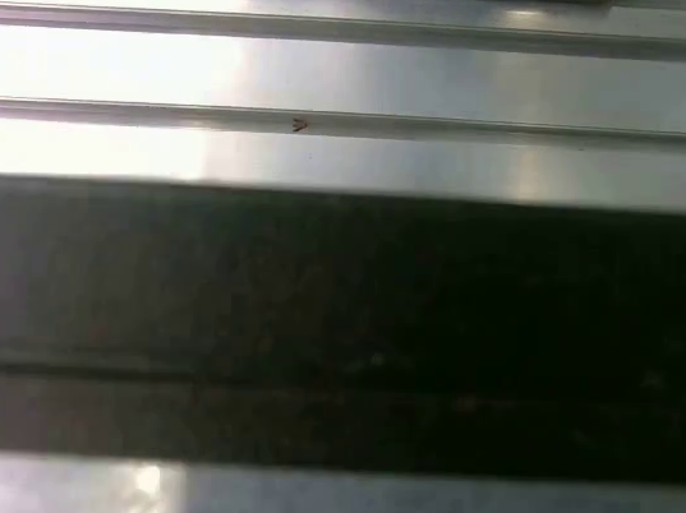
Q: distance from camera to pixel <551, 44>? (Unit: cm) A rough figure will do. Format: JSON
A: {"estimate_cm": 21}
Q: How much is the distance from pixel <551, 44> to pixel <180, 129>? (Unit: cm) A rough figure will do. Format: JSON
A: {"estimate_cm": 16}
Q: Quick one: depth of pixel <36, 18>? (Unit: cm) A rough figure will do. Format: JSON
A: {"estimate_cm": 21}
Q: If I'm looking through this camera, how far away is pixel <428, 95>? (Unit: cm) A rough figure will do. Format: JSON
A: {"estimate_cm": 21}
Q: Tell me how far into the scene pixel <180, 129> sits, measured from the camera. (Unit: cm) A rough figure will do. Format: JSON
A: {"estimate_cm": 20}
